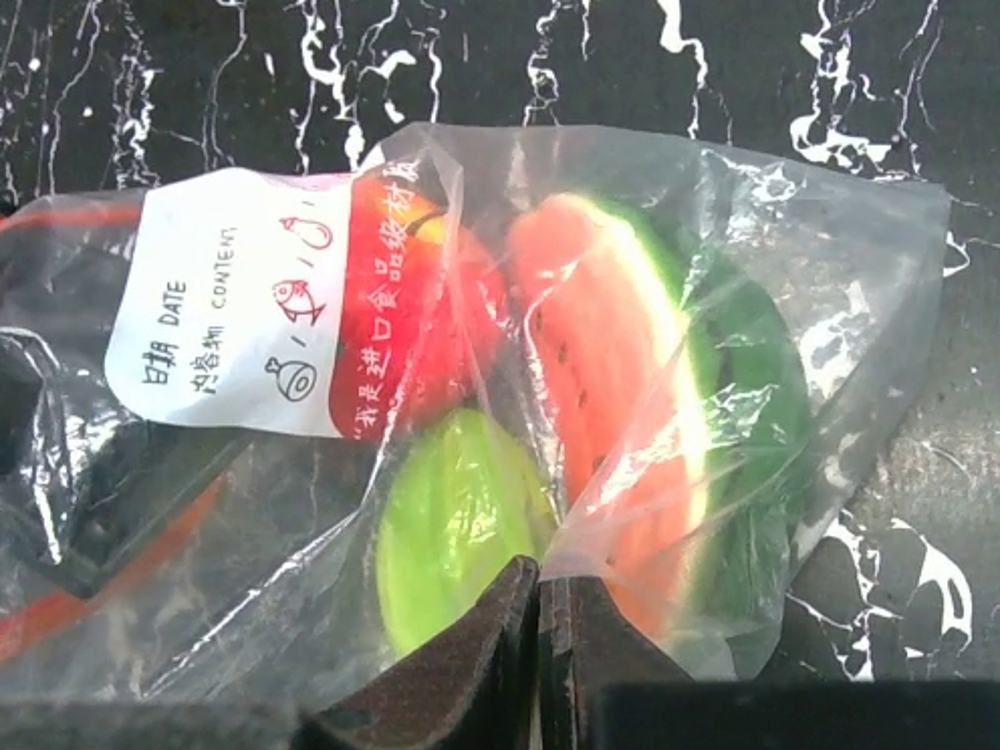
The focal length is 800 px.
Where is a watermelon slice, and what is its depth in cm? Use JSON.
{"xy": [668, 361], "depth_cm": 17.7}
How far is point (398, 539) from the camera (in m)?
0.206
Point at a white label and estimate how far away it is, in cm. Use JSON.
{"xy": [224, 339], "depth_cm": 18.3}
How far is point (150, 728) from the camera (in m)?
0.034
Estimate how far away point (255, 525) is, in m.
0.214
